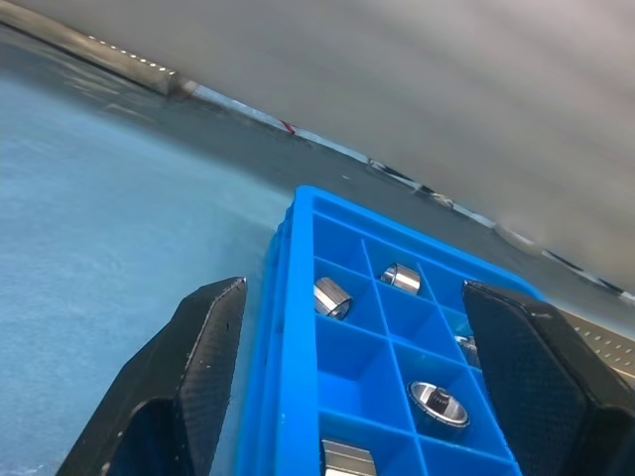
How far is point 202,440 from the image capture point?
0.231 feet

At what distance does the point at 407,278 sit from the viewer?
0.947ft

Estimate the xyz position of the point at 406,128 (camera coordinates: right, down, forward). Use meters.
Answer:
(0.139, -0.178, 0.618)

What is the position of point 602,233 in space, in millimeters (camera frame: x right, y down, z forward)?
(508, -14, 694)

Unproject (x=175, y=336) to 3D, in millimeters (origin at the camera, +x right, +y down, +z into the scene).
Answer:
(-26, 18, 73)

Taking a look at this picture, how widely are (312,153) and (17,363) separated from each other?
476mm

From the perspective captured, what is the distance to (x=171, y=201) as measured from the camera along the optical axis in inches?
11.72

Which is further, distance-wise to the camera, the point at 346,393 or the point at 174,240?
the point at 174,240

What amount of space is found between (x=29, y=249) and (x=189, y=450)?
185 mm

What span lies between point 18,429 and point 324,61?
1.768 feet

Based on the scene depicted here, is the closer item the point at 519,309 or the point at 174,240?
the point at 519,309

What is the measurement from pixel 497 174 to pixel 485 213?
0.074 metres

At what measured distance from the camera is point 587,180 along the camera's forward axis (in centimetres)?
64.7

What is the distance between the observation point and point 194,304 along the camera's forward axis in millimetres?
83

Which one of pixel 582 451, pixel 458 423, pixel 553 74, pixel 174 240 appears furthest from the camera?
pixel 553 74

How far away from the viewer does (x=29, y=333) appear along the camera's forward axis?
0.160 m

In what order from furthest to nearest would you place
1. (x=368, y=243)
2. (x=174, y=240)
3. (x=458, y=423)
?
(x=368, y=243) → (x=174, y=240) → (x=458, y=423)

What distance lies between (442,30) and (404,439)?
0.551 metres

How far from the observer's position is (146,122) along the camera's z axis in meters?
0.405

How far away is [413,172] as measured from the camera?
65.9cm

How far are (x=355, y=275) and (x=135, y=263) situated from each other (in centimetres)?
13.2

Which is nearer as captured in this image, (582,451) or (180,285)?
(582,451)

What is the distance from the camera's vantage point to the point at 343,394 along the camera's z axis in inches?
8.12
